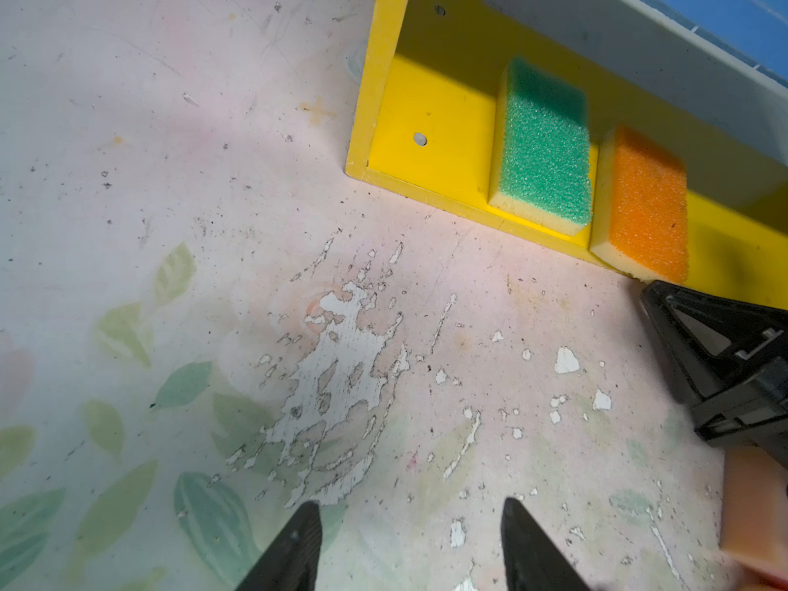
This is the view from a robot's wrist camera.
Which side of the photo is the green sponge located at (540, 185) not on, right or left?
[a] right
[b] left
Answer: b
Pulling the outer orange sponge located at (638, 226) toward the side edge of the photo it's farthest from: right or left?
[a] left
[b] right
Answer: a
Rotate the picture 90 degrees anticlockwise: which edge, top or bottom, is the green sponge located at (540, 185) now closer to?
[a] top
[b] bottom
Answer: a
